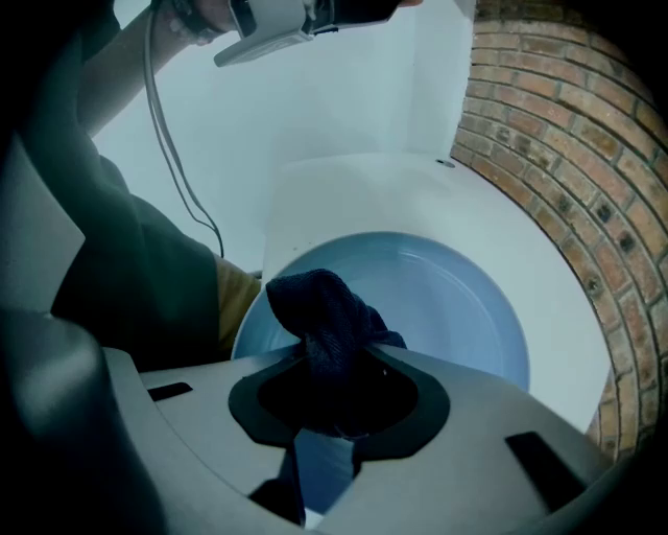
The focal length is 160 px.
**What's the camera's distance to the dark cloth at x=328, y=312? Use cm. Reply in plain English.**
The distance between the lens and the dark cloth at x=328, y=312 is 9.5 centimetres.

**Report the depth value at point x=304, y=165. Use cm. Reply in plain English.**
Seen from the camera, point x=304, y=165 lies at a depth of 37.9 centimetres.

**How far from the camera would you say point x=413, y=300 is? Use cm. Reply in plain English.**
The camera is separated from point x=413, y=300 by 14.7 centimetres.

**Nearer to camera: point x=270, y=372, or point x=219, y=155? Reply in plain English.**
The nearer to the camera, of point x=270, y=372 and point x=219, y=155, is point x=270, y=372.

**Compute the depth of point x=446, y=252 in camera coordinates. Use cm. Reply in plain English.**
The camera sees point x=446, y=252 at a depth of 14.6 centimetres.

**Range to point x=428, y=313? Use cm. Reply in plain English.**
The depth of point x=428, y=313 is 13.8 centimetres.

**Estimate depth: point x=471, y=200. Use cm. Reply in plain English.**
Point x=471, y=200 lies at roughly 26.4 centimetres from the camera.

